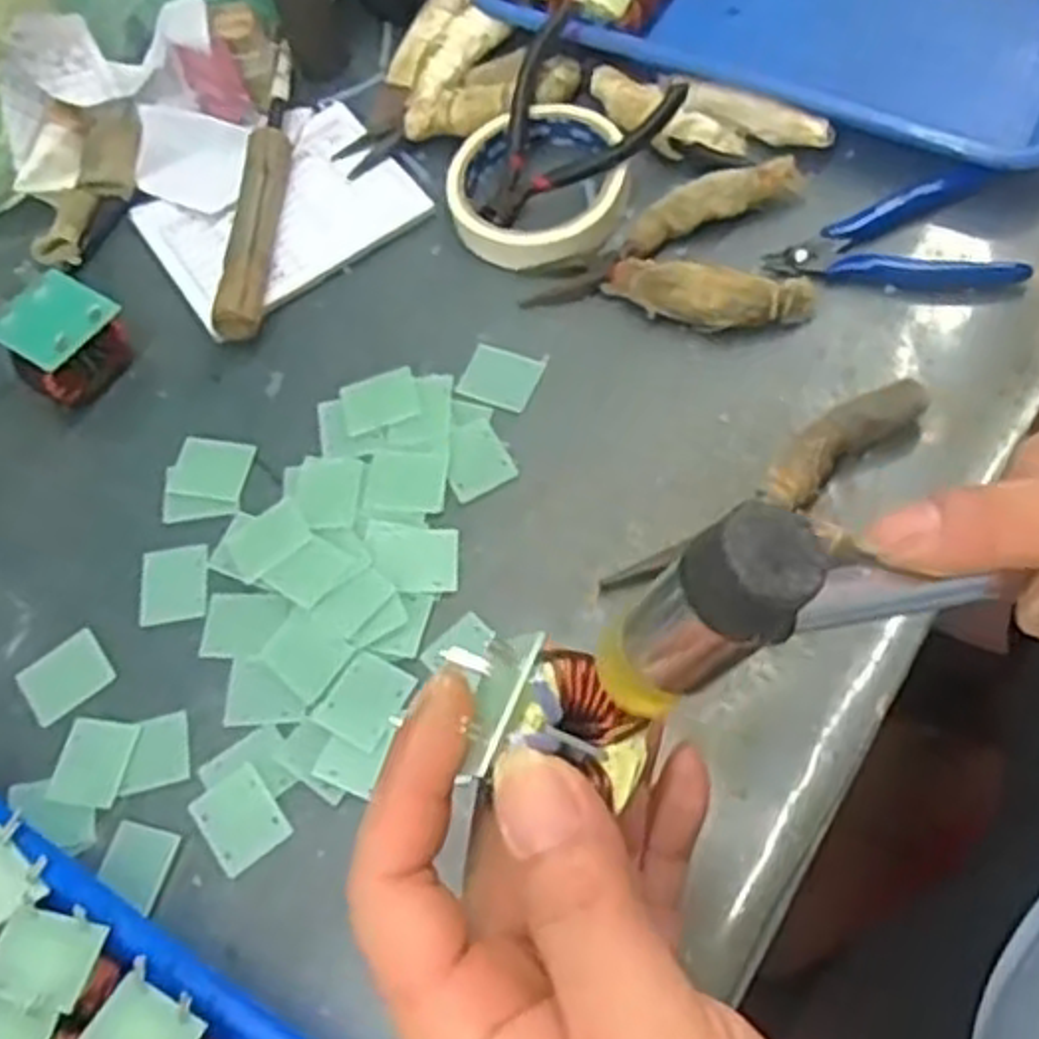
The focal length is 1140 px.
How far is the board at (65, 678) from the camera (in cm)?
49.1
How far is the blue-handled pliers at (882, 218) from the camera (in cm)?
53.9
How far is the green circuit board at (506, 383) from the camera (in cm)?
53.8
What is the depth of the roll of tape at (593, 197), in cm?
57.5
